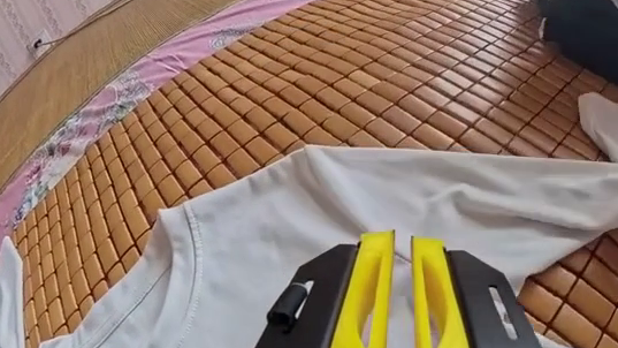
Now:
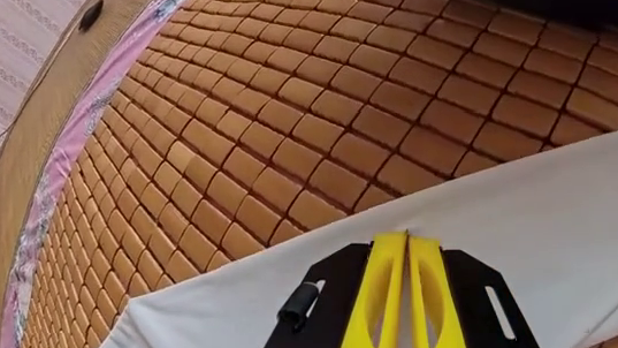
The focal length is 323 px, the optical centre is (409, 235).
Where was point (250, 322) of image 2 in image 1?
[449, 174]
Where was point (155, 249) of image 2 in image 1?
[336, 125]
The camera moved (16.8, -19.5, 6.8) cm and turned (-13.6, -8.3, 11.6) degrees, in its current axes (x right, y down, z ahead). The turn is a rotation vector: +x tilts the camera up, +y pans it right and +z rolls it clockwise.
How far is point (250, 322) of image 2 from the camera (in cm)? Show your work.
Same point in image 1: (449, 174)
Lens distortion: too large to triangulate
Depth by eye ≈ 20.2 cm
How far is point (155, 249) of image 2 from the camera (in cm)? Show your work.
Same point in image 1: (336, 125)
Lens distortion: too large to triangulate
Depth by eye ≈ 24.3 cm
